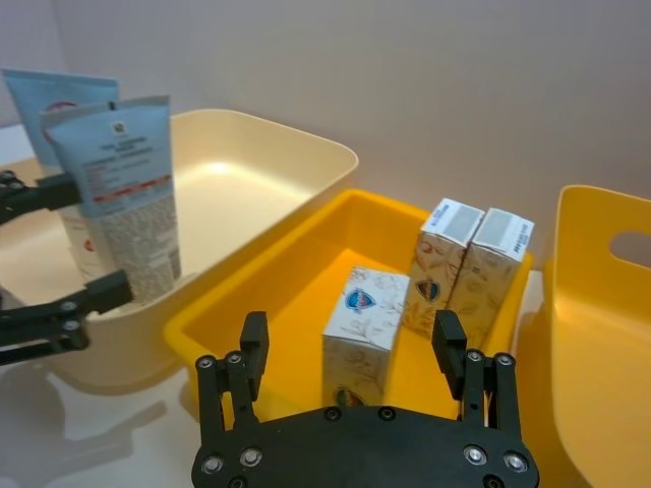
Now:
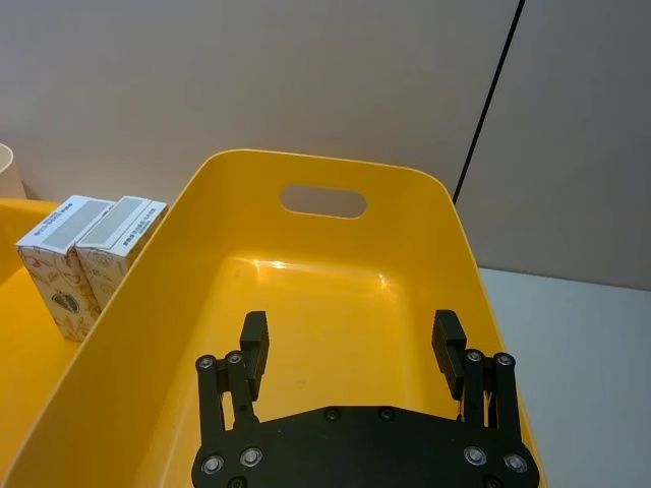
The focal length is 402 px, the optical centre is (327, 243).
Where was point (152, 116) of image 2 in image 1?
[489, 143]
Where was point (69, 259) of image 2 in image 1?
[463, 253]
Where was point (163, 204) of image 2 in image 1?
[531, 223]
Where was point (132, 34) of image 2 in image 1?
[509, 69]
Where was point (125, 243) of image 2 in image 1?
[515, 250]
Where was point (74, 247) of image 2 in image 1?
[470, 243]
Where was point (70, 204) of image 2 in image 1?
[447, 206]
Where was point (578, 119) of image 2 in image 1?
out of view
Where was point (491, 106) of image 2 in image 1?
out of view
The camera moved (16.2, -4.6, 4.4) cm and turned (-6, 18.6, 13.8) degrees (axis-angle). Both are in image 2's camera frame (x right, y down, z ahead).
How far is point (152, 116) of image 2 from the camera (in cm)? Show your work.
Match in image 1: (489, 143)
Lens distortion: small
Corrected for the turn = (489, 143) rotated by (6, -18.6, -13.8) degrees = (323, 85)
Shift in x = 323 - 152 = 171 px
Pixels from centre = 323 - 327 = -4 px
Depth = (focal length * move right - pixels from centre * move ahead) / shift = (402 * 16.2 - (-4) * 4.4) / 171 = (6512.4 - (-17.6)) / 171 = 6530 / 171 = 38.2 cm
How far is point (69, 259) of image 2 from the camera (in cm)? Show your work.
Match in image 1: (463, 253)
Lens distortion: small
Corrected for the turn = (463, 253) rotated by (6, -18.6, -13.8) degrees = (323, 195)
Shift in x = 323 - 69 = 254 px
Pixels from centre = 323 - 327 = -4 px
Depth = (focal length * move right - pixels from centre * move ahead) / shift = (402 * 16.2 - (-4) * 4.4) / 254 = (6512.4 - (-17.6)) / 254 = 6530 / 254 = 25.7 cm
